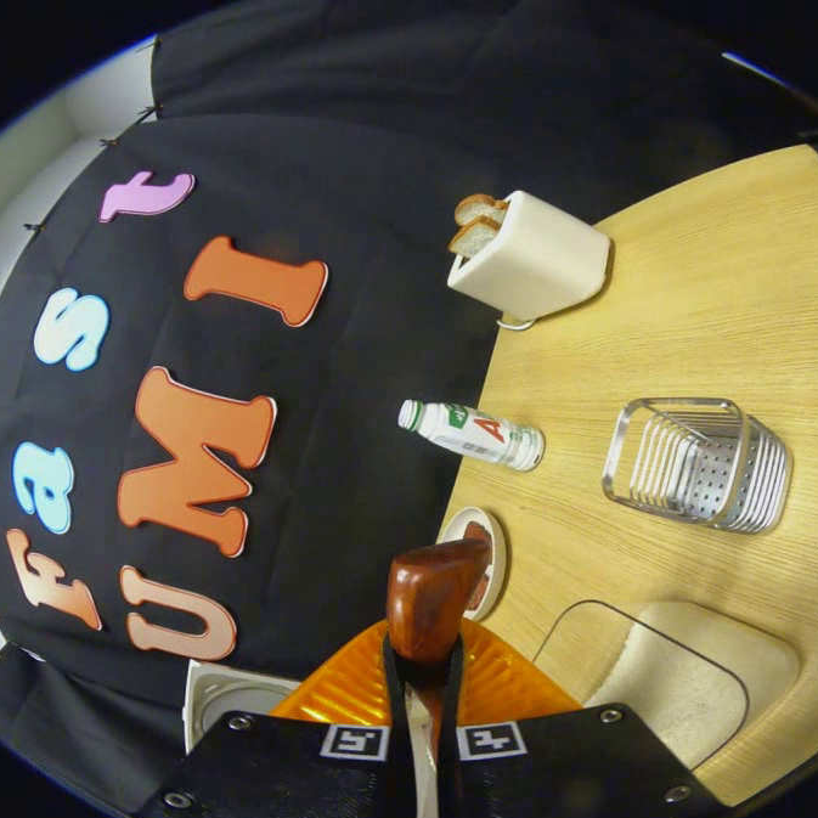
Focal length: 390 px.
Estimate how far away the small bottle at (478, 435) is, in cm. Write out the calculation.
Actual size ~ 18.2 cm
Edges: (400, 410), (541, 456)
Size in the image = sqrt((541 - 400)**2 + (456 - 410)**2) = 148 px
Distance = focal length * actual size / size in the image = 390 * 18.2 / 148 = 48.0 cm
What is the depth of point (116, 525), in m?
0.656
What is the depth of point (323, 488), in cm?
75.6
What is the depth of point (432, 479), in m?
0.806
